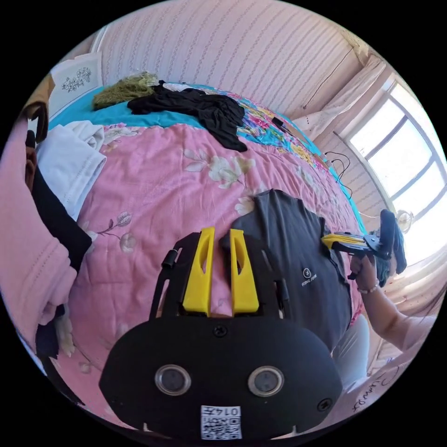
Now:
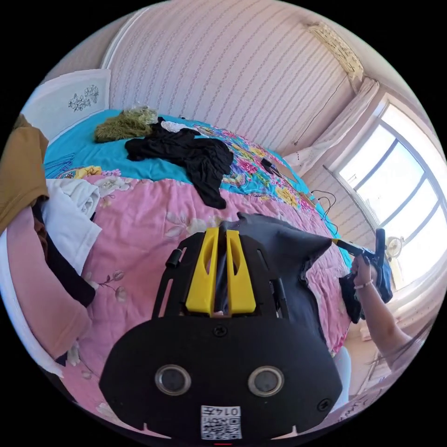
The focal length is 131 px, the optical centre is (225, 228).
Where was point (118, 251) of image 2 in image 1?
[125, 190]
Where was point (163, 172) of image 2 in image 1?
[173, 120]
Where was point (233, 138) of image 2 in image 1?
[239, 98]
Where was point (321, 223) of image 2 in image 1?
[336, 186]
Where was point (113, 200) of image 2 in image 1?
[120, 144]
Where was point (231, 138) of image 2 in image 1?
[237, 98]
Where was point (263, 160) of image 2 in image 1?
[274, 119]
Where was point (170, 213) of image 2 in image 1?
[188, 150]
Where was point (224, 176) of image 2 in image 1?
[238, 127]
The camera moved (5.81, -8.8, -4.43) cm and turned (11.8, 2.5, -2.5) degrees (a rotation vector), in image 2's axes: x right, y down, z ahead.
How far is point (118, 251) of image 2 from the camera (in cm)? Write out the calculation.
Match in image 1: (125, 190)
Lens distortion: too large to triangulate
Depth by eye: about 23.4 cm
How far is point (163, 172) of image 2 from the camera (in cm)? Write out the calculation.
Match in image 1: (173, 120)
Lens distortion: too large to triangulate
Depth by eye: about 44.2 cm
